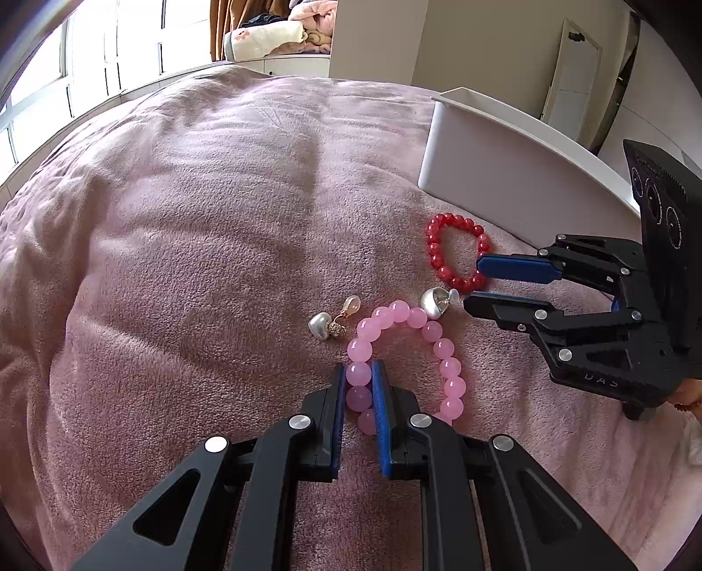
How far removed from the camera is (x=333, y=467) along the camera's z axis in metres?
0.068

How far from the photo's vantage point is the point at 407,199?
0.689ft

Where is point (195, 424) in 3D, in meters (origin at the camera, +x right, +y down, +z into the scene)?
(-0.065, 0.050, 0.089)

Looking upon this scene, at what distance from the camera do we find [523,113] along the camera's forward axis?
0.225 m

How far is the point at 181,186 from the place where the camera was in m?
0.155

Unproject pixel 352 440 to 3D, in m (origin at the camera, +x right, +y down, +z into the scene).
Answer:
(0.000, 0.059, 0.106)

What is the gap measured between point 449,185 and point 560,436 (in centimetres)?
22.2

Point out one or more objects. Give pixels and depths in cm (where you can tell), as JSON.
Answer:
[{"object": "bed", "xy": [184, 229], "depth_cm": 13.9}, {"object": "pink bracelet", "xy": [408, 352]}]

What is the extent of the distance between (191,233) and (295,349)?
0.096 metres

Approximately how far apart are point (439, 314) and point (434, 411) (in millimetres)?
56

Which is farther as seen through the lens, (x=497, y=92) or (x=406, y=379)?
(x=497, y=92)

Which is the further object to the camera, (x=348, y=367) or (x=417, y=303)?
(x=417, y=303)

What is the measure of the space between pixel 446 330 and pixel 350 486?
10.0 centimetres

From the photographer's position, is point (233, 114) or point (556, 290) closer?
point (556, 290)

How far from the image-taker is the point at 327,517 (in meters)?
0.085

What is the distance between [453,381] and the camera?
0.132m

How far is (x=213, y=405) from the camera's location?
9.6 cm

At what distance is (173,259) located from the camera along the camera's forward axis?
12.5cm
